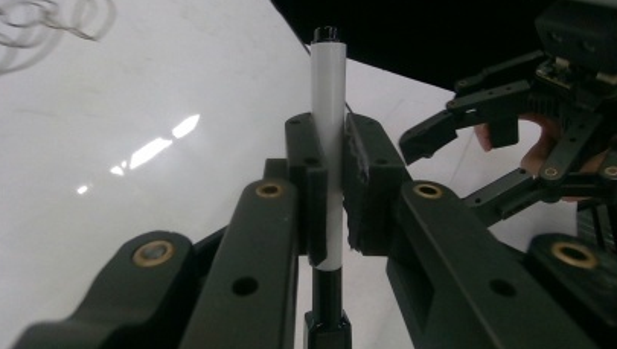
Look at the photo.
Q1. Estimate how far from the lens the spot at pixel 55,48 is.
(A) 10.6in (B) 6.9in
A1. B

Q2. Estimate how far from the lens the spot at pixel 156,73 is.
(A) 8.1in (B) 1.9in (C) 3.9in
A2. A

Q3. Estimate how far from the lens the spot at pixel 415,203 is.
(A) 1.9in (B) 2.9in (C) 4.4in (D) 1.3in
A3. B

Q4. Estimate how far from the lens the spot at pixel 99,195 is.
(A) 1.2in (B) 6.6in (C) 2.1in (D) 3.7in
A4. B

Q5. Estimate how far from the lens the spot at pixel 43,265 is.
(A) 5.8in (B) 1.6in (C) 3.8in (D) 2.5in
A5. A

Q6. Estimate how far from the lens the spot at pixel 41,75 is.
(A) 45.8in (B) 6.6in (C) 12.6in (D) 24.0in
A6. B

